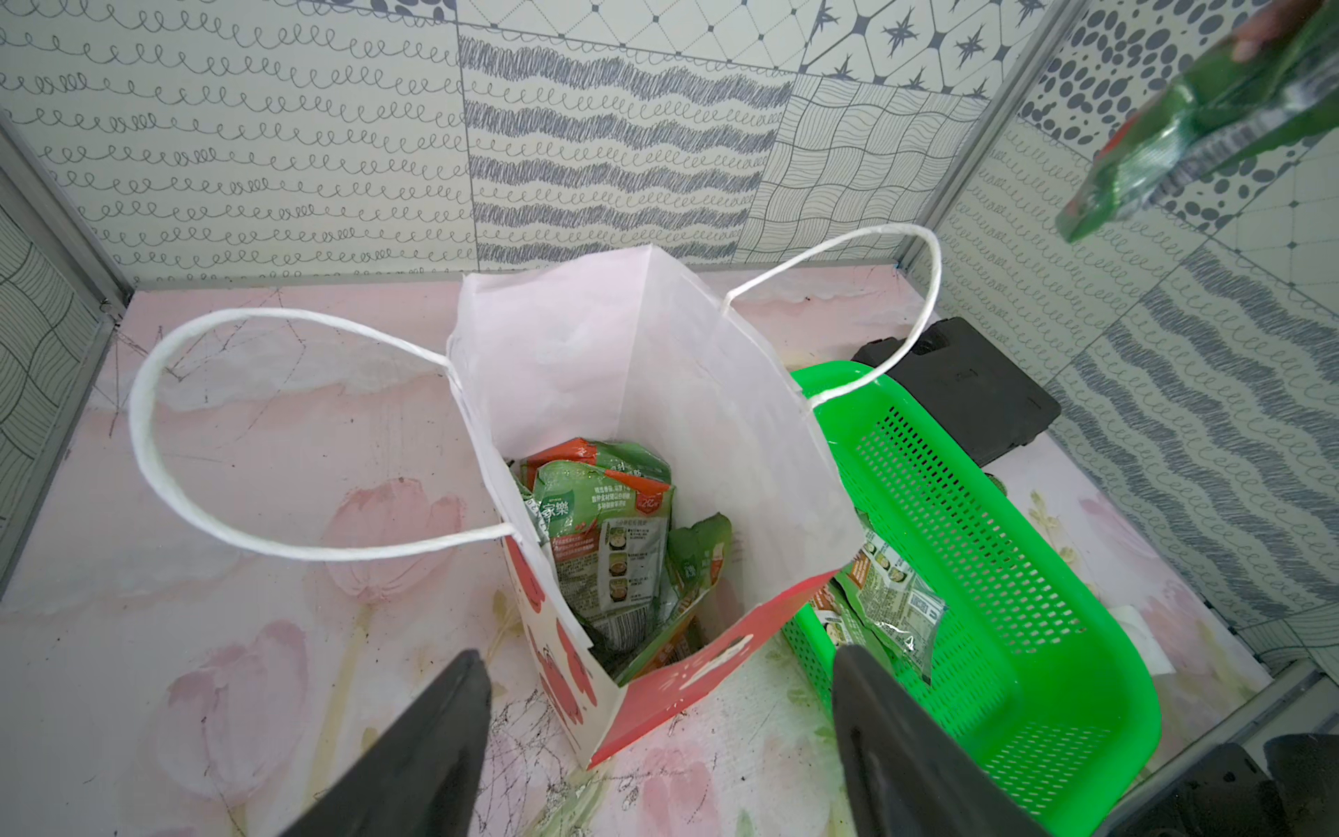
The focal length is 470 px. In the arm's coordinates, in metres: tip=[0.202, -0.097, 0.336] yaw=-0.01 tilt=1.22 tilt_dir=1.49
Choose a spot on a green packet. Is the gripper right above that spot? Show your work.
Green packet: at (1215, 132)
Where the gripper would land: (578, 812)
Offset right in the image ≈ 0.168 m
Offset up in the image ≈ 0.136 m
Image right, in the arm's axes = (cos(yaw), sin(yaw)) = (cos(-0.01), sin(-0.01)) = (1.000, -0.010)
Image up, in the arm's axes = (-sin(yaw), cos(yaw)) = (0.010, 1.000)
Move = offset right · image right + offset up · image up = 0.168 · (1.000, -0.010) + 0.136 · (0.010, 1.000) = (0.169, 0.134) m
Goal = tip + move = (0.202, -0.097) + (0.169, 0.134) = (0.371, 0.037) m
Distance to move = √(0.169² + 0.134²) = 0.216 m
Lined up (within 0.02 m)? 0.216 ≥ 0.02, so no
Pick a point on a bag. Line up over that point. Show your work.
Bag: at (597, 347)
Where the gripper would land: (578, 812)
Offset right in the image ≈ -0.023 m (as if seen from straight overhead; perspective puts the point's pixel right of the landing spot)
Offset up in the image ≈ 0.224 m
Image right, in the arm's axes = (cos(yaw), sin(yaw)) = (cos(-0.01), sin(-0.01)) = (1.000, -0.010)
Image up, in the arm's axes = (-sin(yaw), cos(yaw)) = (0.010, 1.000)
Move = offset right · image right + offset up · image up = -0.023 · (1.000, -0.010) + 0.224 · (0.010, 1.000) = (-0.021, 0.224) m
Goal = tip + move = (0.202, -0.097) + (-0.021, 0.224) = (0.181, 0.127) m
Distance to move = √((-0.021)² + 0.224²) = 0.225 m
Lined up before moving (within 0.02 m)? 0.225 ≥ 0.02, so no
